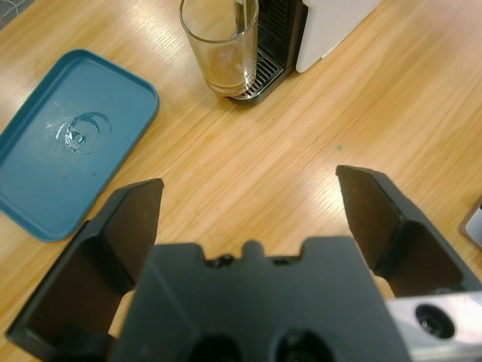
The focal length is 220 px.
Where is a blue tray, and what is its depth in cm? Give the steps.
Location: (76, 128)
Endpoints: (12, 219), (118, 67)
Span in pixels = sqrt((118 - 12)^2 + (219 - 67)^2) = 185 px
Actual span ≈ 24.2 cm
Distance from the camera = focal length * actual span / span in pixels = 220 * 24.2 / 185 = 28.8 cm
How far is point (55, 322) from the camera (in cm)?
5.7
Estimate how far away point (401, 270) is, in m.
0.07
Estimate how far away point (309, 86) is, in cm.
30.3
